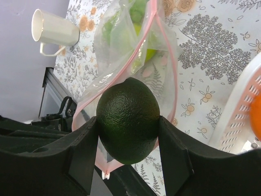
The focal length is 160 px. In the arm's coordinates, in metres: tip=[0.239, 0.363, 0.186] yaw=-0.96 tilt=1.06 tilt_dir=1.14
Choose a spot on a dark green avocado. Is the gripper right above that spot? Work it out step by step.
Dark green avocado: pixel (128, 119)
Where the gripper would land: (129, 120)
Gap right in the picture: about 0.018 m
Gap up in the picture: about 0.005 m
Picture right, in the arm's axes = (cos(yaw), sin(yaw)) = (cos(-0.96), sin(-0.96)) = (0.574, -0.819)
Picture up, in the arm's axes = (-sin(yaw), cos(yaw)) = (0.819, 0.574)
Move = gap right * picture right + gap up * picture up = 0.018 * (0.574, -0.819) + 0.005 * (0.819, 0.574) = (0.014, -0.012) m
Target = tip + move = (0.239, 0.363) + (0.014, -0.012) = (0.253, 0.351) m
Distance to move = sqrt(0.014^2 + (-0.012)^2) = 0.018 m
Lined up (within 0.02 m)? 0.018 < 0.02, so yes
